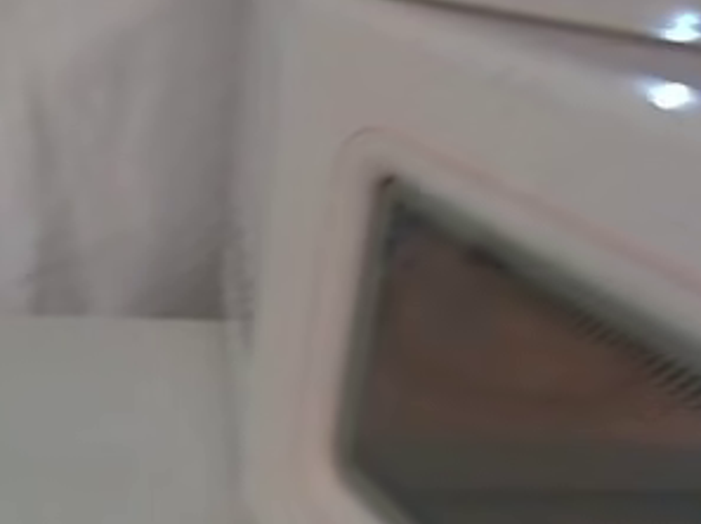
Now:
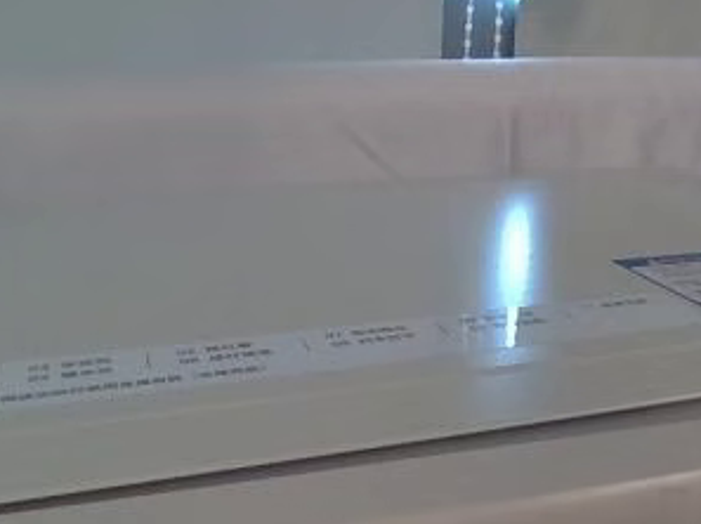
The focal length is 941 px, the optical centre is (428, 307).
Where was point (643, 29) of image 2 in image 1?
out of view
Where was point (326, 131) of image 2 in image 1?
out of view
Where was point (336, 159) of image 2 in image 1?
out of view
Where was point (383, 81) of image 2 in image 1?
out of view
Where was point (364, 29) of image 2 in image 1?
out of view
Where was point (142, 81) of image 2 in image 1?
out of view
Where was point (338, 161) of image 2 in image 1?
out of view
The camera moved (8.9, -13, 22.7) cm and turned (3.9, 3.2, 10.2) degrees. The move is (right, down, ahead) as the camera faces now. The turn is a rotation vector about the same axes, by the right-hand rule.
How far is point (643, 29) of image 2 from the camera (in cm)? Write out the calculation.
In image 1: out of view, so can't triangulate
Depth ≈ 80.9 cm
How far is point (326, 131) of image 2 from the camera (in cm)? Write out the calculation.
In image 1: out of view, so can't triangulate
Depth ≈ 48.9 cm
